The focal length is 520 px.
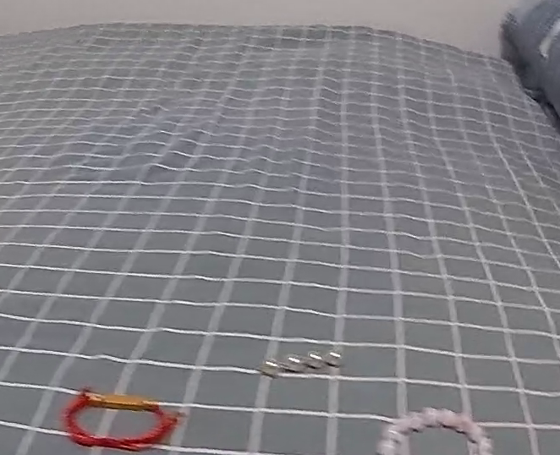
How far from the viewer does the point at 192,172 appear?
2.127ft

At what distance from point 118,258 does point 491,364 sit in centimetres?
34.9

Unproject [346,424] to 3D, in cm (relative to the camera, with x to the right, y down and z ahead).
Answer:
(4.6, 13.0, 32.8)

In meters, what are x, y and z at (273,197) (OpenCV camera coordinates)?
(-0.007, -0.035, 0.606)

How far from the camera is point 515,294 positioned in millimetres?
474

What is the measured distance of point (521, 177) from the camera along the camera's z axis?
2.351 feet

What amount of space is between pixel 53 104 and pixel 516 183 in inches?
30.09

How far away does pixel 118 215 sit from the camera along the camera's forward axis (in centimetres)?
55.6

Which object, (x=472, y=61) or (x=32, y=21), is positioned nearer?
(x=472, y=61)

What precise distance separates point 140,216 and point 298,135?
298 mm

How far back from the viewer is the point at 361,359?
38.4 cm

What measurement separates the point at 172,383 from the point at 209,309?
0.289 feet

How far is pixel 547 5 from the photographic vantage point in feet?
2.88

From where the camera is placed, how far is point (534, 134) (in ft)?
2.77

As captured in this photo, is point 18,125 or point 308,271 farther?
point 18,125

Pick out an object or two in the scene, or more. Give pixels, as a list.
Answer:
- pink bead bracelet [436,451]
- red cord bracelet [114,424]

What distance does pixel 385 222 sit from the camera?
57.5cm
